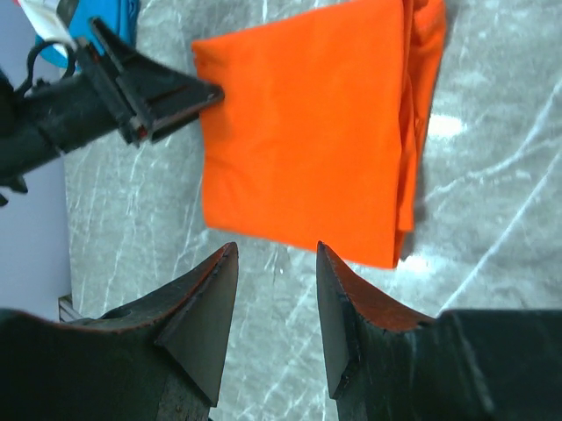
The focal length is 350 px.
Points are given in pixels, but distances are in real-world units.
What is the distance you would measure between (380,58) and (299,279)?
0.714 ft

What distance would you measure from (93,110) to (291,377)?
1.088 ft

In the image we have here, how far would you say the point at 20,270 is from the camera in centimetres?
66.2

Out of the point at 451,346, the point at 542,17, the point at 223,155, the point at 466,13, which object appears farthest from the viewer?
the point at 223,155

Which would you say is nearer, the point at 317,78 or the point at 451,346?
the point at 451,346

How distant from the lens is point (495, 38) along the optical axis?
230 mm

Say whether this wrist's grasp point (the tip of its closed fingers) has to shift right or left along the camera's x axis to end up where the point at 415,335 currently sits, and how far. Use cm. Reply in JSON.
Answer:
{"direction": "right", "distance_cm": 2.1}

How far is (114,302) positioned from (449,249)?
0.55 m

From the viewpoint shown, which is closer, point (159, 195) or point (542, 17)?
point (542, 17)

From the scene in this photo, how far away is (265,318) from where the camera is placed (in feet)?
1.28

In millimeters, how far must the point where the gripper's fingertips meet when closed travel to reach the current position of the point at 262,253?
233

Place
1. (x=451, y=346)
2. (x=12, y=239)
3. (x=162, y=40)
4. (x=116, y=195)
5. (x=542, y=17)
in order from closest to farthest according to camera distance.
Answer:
(x=451, y=346) → (x=542, y=17) → (x=162, y=40) → (x=116, y=195) → (x=12, y=239)

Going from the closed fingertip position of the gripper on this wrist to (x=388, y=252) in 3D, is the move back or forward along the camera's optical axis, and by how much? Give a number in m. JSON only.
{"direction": "forward", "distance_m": 0.122}

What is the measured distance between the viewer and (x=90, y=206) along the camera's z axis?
0.60m

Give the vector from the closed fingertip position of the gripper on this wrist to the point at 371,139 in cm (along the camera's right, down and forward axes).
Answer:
(6.9, -7.1, 11.3)

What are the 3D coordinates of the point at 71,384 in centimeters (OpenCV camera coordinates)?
(-2.8, 2.2, 4.3)

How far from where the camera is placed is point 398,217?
26.7cm

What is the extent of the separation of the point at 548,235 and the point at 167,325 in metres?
0.25

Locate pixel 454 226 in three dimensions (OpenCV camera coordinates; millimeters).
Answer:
(126, 14, 261)

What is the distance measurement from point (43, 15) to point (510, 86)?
37.2 cm

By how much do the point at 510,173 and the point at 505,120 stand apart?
0.04 m

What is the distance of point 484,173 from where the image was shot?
0.24 metres

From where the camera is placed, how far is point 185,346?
78mm

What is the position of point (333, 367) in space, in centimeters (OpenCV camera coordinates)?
(1.2, 4.3, 9.3)

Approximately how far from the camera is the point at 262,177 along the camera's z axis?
33.3cm

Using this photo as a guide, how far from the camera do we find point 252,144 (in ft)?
1.09

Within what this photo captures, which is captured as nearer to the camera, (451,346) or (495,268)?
(451,346)
